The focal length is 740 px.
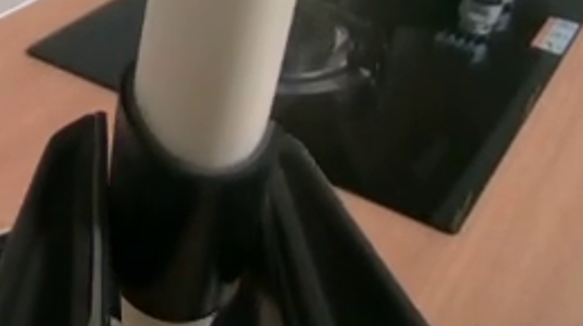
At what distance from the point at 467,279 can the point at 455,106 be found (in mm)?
217

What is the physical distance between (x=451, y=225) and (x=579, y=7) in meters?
0.42

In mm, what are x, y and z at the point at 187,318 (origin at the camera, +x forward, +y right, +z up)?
(109, -16, -23)

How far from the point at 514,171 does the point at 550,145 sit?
0.06 metres

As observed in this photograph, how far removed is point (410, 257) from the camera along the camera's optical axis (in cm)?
52.7

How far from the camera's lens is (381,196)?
575 mm

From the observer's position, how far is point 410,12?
2.663ft

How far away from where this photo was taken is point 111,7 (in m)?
0.77

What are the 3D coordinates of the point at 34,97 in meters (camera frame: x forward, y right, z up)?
(0.614, -0.223, 0.058)

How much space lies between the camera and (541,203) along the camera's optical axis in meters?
0.61

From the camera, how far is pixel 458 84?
28.47 inches

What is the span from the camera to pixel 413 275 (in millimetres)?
513

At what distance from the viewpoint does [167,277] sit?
101 millimetres

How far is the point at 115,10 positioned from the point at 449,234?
418 millimetres

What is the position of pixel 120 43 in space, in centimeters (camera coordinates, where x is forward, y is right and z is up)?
(70.6, -16.8, 11.8)

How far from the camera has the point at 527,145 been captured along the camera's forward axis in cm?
66.7
